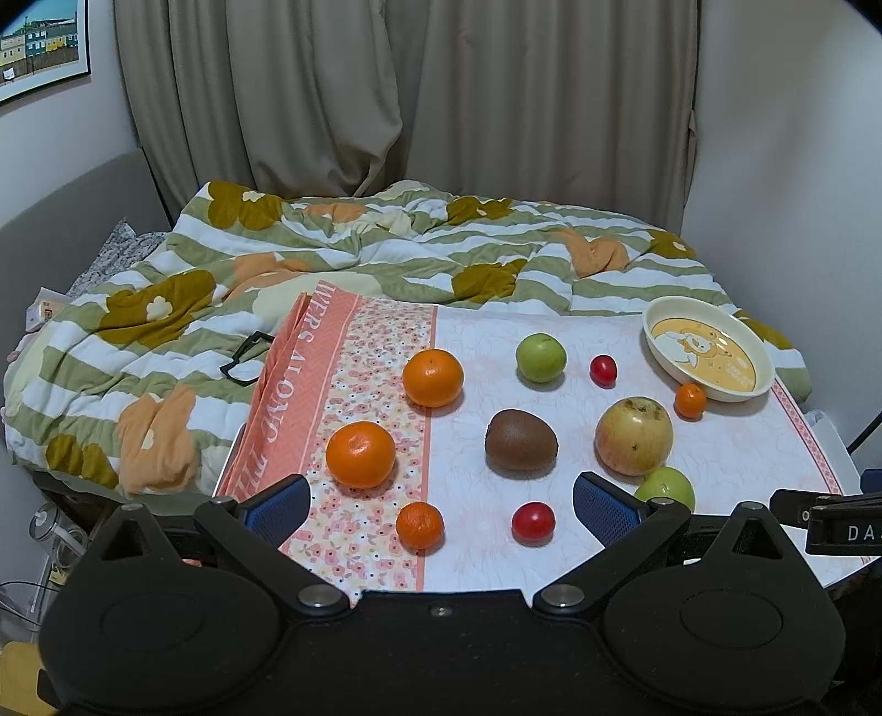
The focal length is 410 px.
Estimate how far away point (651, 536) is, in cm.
7.9
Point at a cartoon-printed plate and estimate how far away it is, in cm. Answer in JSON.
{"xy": [696, 341], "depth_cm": 48.5}
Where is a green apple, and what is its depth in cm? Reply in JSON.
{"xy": [540, 356], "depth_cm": 40.8}
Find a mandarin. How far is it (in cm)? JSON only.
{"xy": [359, 453], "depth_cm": 32.1}
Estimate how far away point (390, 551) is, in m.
0.300
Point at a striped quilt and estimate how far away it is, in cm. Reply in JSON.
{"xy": [120, 399], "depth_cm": 66.6}
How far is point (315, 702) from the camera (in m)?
0.039
